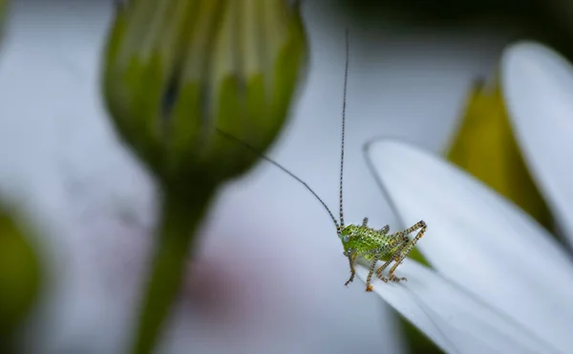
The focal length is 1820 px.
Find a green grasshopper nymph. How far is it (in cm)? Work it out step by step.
Location: (359, 233)
Opposite edges: (346, 33), (395, 281)
Size in the image = √((395 − 346)² + (281 − 33)²) = 253 px
Actual size ≈ 1.7 cm
Depth = focal length × actual size / size in the image = 1820 × 1.7 / 253 = 12.2 cm
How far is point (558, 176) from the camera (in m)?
0.132
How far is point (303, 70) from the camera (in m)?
0.120
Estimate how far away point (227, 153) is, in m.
0.122
